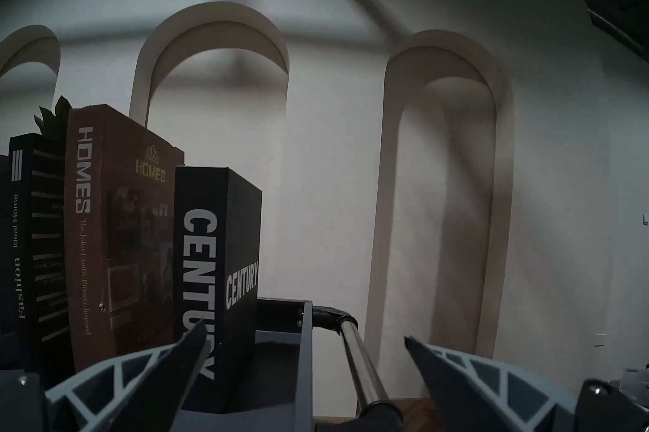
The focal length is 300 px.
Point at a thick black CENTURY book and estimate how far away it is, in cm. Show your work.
Position in the image: (216, 206)
Edges: (209, 411), (219, 168)
Size in pixels = √((219 − 209)² + (411 − 168)²) = 243 px
True size ≈ 21.5 cm
Depth = focal length × true size ÷ size in pixels = 300 × 21.5 ÷ 243 = 26.5 cm
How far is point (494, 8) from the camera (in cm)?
149.1
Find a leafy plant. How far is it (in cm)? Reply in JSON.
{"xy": [53, 126], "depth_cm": 111.7}
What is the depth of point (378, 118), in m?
1.500
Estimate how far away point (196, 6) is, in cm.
139.4
